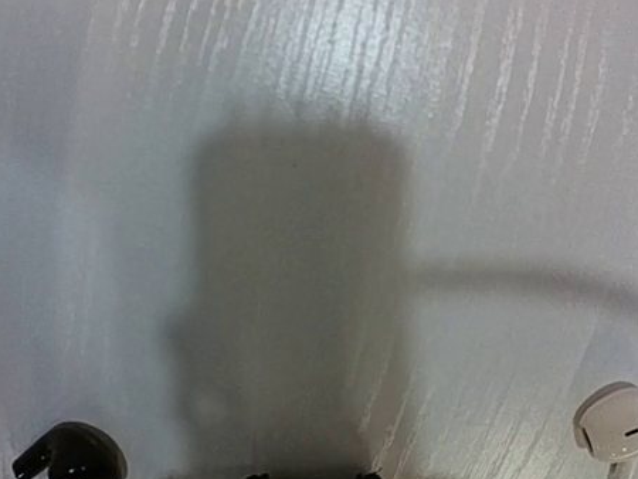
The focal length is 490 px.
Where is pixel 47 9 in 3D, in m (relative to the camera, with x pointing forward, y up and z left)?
(0.073, 0.043, 0.050)

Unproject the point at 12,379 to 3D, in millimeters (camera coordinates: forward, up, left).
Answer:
(89, -31, 68)

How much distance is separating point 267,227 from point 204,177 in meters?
0.01

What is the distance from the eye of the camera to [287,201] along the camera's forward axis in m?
0.08

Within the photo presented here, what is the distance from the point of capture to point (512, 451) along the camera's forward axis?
91 mm

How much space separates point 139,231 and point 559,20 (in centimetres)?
8.4

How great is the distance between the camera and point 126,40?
74 millimetres

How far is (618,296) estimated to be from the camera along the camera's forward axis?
83 millimetres

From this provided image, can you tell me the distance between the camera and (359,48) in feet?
0.24

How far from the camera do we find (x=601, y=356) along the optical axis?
0.09m

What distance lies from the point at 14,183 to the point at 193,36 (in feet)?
0.14

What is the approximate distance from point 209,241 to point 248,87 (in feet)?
0.09

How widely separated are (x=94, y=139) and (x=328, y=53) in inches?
1.70

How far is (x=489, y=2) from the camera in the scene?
2.84 inches

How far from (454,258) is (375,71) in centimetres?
3.4

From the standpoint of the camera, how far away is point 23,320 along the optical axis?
0.281 ft

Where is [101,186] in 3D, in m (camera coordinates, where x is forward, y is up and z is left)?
(0.080, 0.010, 0.039)

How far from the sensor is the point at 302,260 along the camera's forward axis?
8.2cm
